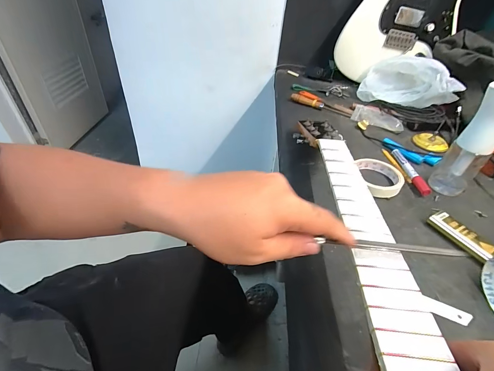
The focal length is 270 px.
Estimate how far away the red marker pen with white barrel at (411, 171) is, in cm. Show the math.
Endpoints: (391, 151), (429, 194)
Actual size: about 11.3 cm
Size in the image = sqrt((429 - 391)^2 + (194 - 151)^2) = 57 px
Depth = focal length * actual size / size in the image = 270 * 11.3 / 57 = 53.5 cm
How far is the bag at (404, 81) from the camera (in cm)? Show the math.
Endpoints: (364, 77), (465, 89)
Actual size: about 26.9 cm
Size in the image = sqrt((465 - 364)^2 + (89 - 77)^2) = 102 px
Depth = focal length * actual size / size in the image = 270 * 26.9 / 102 = 71.2 cm
